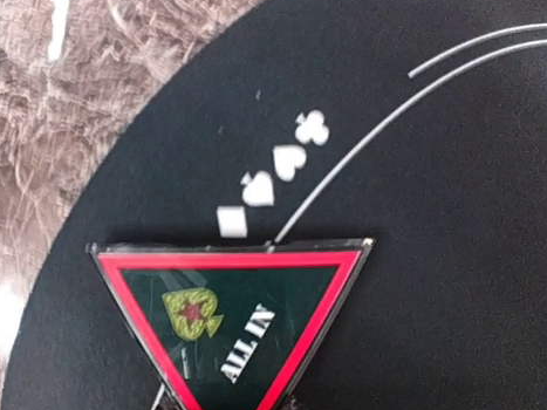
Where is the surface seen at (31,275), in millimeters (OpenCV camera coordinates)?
(-68, 20, 97)

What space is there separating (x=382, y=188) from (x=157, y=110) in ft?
0.212

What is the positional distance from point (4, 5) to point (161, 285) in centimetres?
11.8

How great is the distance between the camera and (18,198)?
0.101m

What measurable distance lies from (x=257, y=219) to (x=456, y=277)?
5.8 centimetres

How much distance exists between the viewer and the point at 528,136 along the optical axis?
0.366ft

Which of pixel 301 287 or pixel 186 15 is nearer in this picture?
pixel 301 287

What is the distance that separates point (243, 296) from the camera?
8.8cm

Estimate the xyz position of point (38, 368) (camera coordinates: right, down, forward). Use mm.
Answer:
(-65, 46, 92)

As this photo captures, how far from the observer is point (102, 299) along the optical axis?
0.317ft

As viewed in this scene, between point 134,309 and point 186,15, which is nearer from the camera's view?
point 134,309

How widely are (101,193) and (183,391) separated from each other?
0.056m

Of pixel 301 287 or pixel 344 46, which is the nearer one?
pixel 301 287

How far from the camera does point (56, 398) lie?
91 millimetres

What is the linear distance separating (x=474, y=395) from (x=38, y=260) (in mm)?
132

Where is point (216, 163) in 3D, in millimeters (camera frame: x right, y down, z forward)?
(-15, -11, 104)

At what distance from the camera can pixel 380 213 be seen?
0.342 ft

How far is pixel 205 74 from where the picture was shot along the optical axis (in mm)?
107

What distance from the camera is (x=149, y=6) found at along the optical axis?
112 millimetres

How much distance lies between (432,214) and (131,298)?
0.081m

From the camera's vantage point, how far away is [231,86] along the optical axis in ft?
0.351
